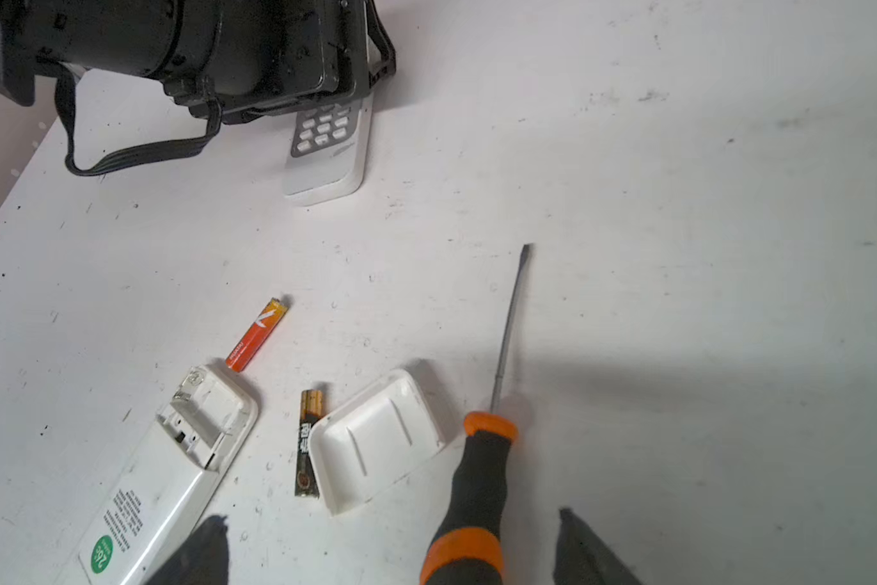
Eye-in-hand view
If you crop this photo a little at a time from the top edge, which of the orange battery at (256, 335) or the black battery at (307, 444) gets cut off first?

the orange battery

If you push the orange battery at (256, 335) toward the centre of the photo, on which side of it are you, right or left?

left

In a copy of this image mirrored top-to-bottom, is the screwdriver at (466, 551) to the right or left of the black battery at (307, 444)?

right

A list of the two items meant to run from right to left was accidentally written left to right. Which item heads that mistaken list, the black battery at (307, 444) or the face-down remote at (173, 484)?

the face-down remote

Hit the orange battery at (256, 335) from its left side, as seen in the image: would it move toward the picture's middle?

yes

If this photo were flipped upside down, would the orange battery at (256, 335) appear below the screwdriver at (466, 551)?

yes

